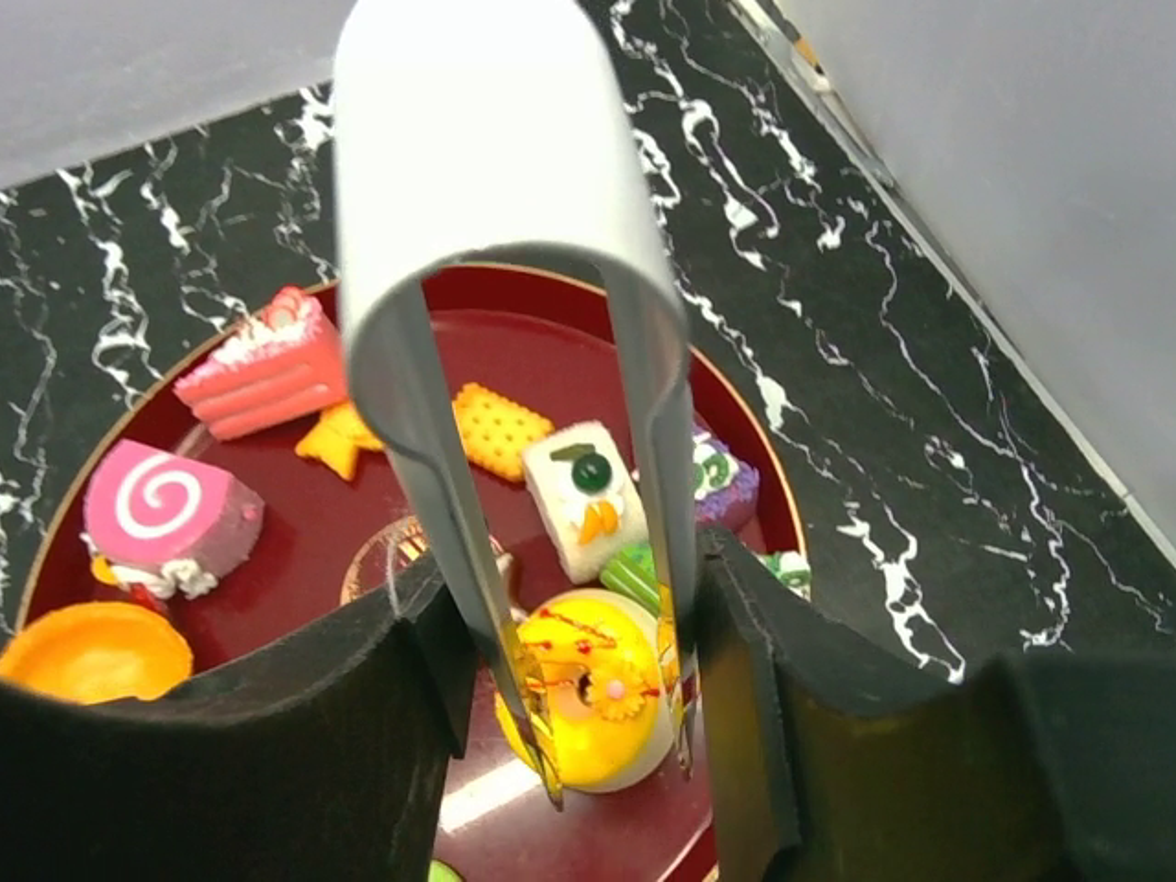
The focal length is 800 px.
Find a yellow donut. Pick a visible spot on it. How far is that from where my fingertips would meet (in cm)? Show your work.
Where the fingertips would meet: pixel (587, 543), depth ≈ 14.9 cm
Yellow donut: pixel (609, 715), depth ≈ 25.0 cm
Ahead = object depth - fingertip depth = 25.0 - 14.9 = 10.1 cm
Right of the fingertips ≈ 0.1 cm
Down from the fingertips ≈ 6.6 cm
Total distance = sqrt(ahead^2 + right^2 + down^2) = sqrt(10.1^2 + 0.1^2 + 6.6^2) = 12.1 cm
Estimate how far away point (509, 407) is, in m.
0.35
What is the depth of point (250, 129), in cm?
44.8
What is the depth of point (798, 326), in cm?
38.3
